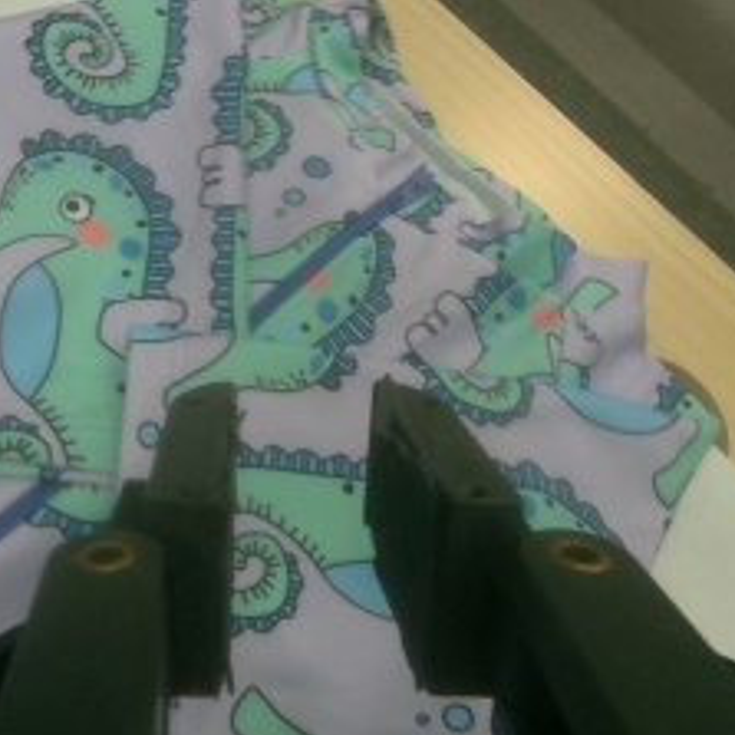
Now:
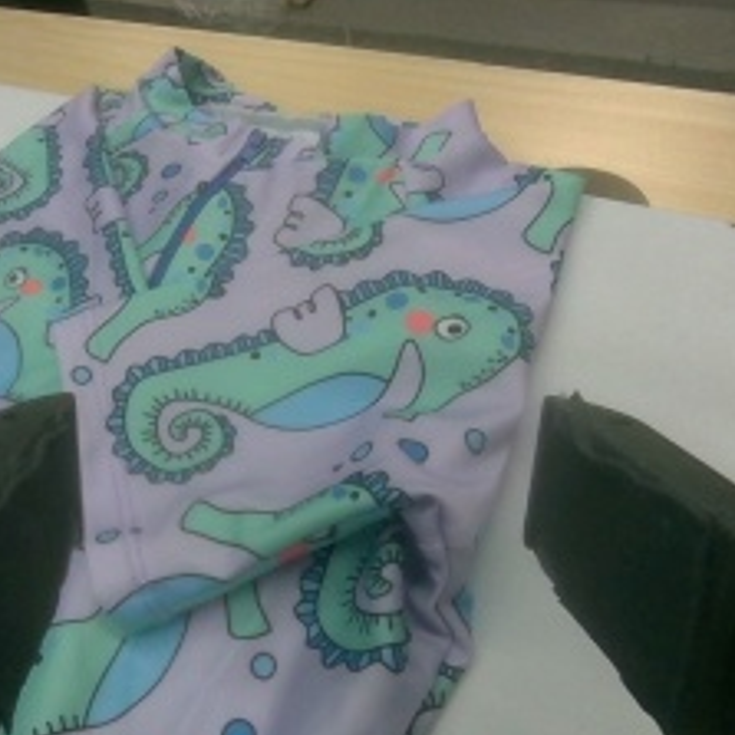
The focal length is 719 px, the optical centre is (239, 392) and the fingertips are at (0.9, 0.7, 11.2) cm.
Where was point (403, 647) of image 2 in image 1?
out of view
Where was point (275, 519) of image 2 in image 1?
out of view
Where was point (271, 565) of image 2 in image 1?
out of view
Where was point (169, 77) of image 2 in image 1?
[352, 26]
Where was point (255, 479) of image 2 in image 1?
[317, 676]
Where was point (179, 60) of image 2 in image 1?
[368, 8]
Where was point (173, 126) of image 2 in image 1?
[333, 100]
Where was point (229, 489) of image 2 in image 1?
[286, 680]
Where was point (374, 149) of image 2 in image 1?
[542, 274]
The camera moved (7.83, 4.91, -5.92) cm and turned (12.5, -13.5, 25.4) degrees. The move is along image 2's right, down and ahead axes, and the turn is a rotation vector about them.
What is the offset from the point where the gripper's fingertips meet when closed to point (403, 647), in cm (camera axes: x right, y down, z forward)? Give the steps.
Same point in image 1: out of view, so can't triangulate
Depth ≈ 15.4 cm
Right of the camera = (x - centre x) * depth / focal length = (403 - 239) * 15.4 / 719 = 3.5 cm
Down from the camera = (y - centre y) * depth / focal length = (647 - 392) * 15.4 / 719 = 5.5 cm
Offset = (right, down, depth) - fingertips = (3.5, 5.5, 15.4) - (0.9, 0.7, 11.2) = (2.6, 4.8, 4.2) cm
Between the fingers? no
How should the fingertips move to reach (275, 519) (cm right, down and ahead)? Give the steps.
Same point in image 1: out of view, so can't triangulate
Depth ≈ 17.0 cm
Right of the camera = (x - centre x) * depth / focal length = (275 - 239) * 17.0 / 719 = 0.9 cm
Down from the camera = (y - centre y) * depth / focal length = (519 - 392) * 17.0 / 719 = 3.0 cm
Offset = (right, down, depth) - fingertips = (0.9, 3.0, 17.0) - (0.9, 0.7, 11.2) = (0.0, 2.3, 5.8) cm
Between the fingers? no
